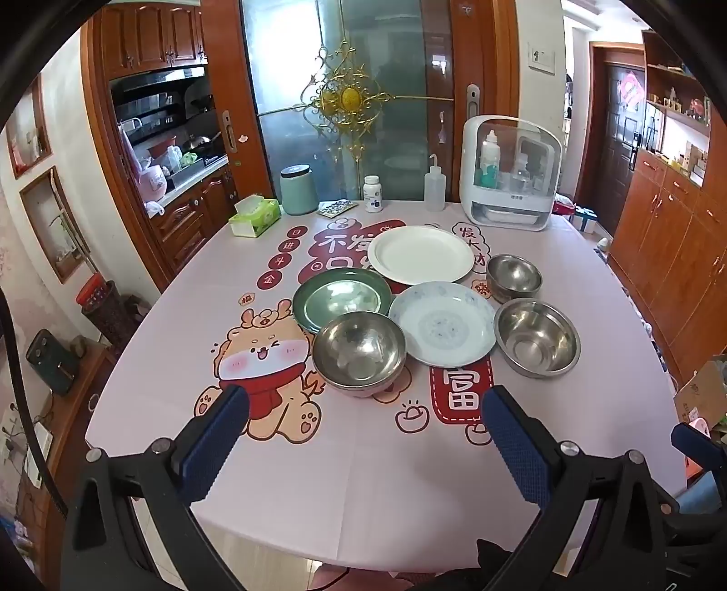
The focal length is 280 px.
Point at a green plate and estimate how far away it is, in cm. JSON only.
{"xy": [341, 298], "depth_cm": 51.1}
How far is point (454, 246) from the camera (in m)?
0.607
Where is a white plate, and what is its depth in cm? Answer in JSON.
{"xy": [420, 255], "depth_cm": 59.6}
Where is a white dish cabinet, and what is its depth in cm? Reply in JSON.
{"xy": [511, 173], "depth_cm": 58.4}
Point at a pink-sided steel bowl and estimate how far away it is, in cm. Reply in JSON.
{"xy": [359, 353], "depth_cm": 38.2}
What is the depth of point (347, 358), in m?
0.377
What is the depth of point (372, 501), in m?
0.269
